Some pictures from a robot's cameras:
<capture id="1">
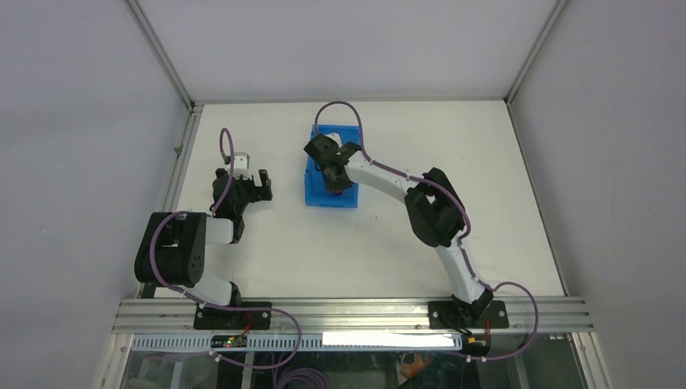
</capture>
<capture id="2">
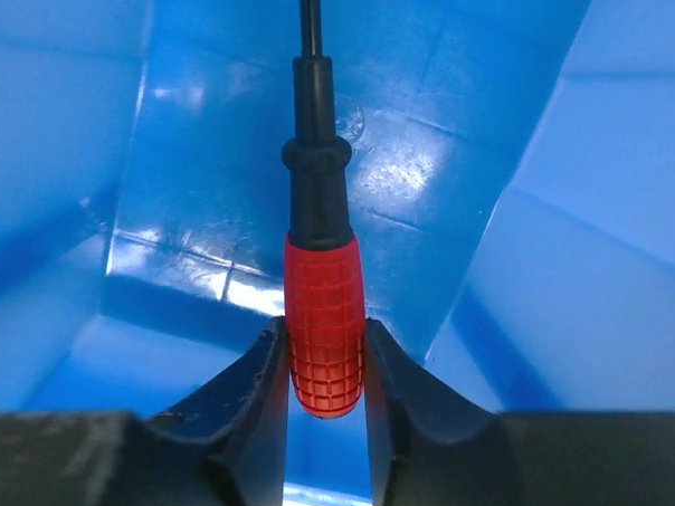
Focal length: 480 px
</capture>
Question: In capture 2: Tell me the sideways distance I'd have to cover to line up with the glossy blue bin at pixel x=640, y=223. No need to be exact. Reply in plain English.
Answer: 3 in to the right to line up with the glossy blue bin at pixel x=640, y=223.

